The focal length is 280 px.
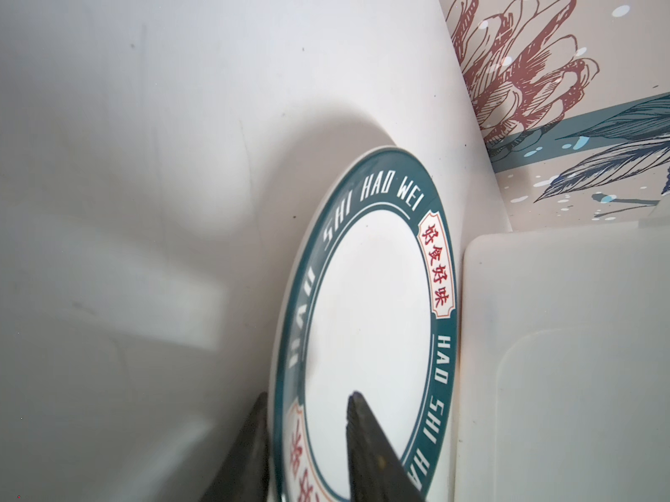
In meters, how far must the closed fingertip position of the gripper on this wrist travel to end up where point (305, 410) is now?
0.01

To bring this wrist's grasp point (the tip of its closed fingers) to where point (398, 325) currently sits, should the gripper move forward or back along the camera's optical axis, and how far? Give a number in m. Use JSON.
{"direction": "forward", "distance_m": 0.076}

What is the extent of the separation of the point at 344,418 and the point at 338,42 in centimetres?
15.8

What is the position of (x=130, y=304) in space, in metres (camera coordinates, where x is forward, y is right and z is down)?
(0.063, -0.049, 0.012)

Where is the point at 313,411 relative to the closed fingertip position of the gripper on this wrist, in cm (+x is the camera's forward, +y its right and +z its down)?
(1.5, 0.1, 0.9)

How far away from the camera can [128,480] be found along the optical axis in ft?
0.21

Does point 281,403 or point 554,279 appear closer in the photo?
point 281,403

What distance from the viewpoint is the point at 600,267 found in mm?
235

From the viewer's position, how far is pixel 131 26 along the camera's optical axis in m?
0.06

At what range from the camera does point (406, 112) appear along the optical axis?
0.20m

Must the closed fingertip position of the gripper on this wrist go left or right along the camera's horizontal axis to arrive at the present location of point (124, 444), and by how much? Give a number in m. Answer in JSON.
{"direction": "left", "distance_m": 0.040}

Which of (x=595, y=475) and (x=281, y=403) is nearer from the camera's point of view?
(x=281, y=403)

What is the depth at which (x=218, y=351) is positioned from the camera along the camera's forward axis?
3.26 inches

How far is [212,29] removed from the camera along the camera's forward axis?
77 millimetres

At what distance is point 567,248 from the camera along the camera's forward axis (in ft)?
0.83

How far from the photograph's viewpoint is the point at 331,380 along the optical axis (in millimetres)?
119

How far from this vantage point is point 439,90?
0.25 metres

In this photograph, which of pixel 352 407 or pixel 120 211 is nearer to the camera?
pixel 120 211

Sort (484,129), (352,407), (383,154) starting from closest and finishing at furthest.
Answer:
(352,407) → (383,154) → (484,129)

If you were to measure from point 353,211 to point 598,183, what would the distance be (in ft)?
1.90

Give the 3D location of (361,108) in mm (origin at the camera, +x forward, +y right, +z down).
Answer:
(147, 13, -69)

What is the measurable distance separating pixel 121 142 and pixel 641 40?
1.434 feet

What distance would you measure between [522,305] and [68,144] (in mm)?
309

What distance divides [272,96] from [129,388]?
9.1 cm

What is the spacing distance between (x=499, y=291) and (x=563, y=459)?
4.73 inches

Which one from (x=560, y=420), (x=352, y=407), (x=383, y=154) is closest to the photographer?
(x=352, y=407)

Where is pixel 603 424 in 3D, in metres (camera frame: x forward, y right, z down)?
(0.217, 0.184, 0.112)
